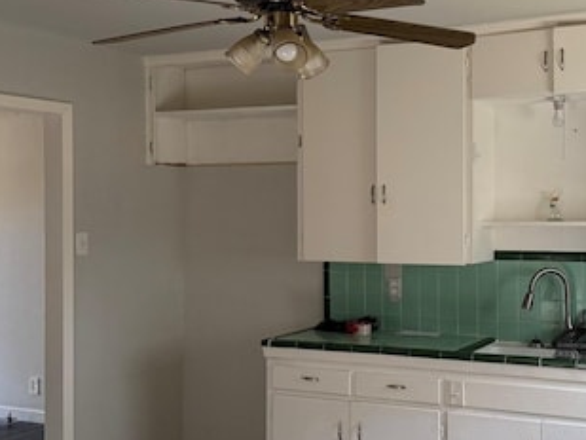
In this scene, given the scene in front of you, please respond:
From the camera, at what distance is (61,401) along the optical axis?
14.7ft

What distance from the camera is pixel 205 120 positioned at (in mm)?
5028

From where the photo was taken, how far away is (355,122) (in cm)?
424

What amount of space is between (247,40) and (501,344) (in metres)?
2.20

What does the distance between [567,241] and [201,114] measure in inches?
82.8

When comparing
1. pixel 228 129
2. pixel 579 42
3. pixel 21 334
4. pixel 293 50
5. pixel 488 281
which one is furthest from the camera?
pixel 21 334

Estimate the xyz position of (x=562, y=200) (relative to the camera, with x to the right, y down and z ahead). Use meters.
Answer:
(1.28, -0.09, 4.02)

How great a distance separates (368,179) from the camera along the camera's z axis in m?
4.20

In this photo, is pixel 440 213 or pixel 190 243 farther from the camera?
pixel 190 243

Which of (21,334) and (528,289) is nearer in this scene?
(528,289)

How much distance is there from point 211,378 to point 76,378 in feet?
2.75

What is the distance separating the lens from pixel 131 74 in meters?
4.85

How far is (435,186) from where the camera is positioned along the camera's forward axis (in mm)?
3972

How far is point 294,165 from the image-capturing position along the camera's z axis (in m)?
4.78

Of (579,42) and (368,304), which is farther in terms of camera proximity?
(368,304)

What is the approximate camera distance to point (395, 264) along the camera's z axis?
14.4 feet

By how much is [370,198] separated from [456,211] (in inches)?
18.0

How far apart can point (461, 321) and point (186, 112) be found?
188cm

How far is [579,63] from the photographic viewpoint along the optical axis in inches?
141

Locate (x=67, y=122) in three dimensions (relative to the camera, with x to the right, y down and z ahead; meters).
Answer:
(-1.10, -0.48, 4.46)

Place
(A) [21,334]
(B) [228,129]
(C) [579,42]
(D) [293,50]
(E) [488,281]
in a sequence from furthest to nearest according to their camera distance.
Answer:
(A) [21,334] → (B) [228,129] → (E) [488,281] → (C) [579,42] → (D) [293,50]

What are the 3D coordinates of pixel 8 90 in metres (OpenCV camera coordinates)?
(-1.29, -0.60, 4.18)

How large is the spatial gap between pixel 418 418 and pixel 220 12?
6.49 feet
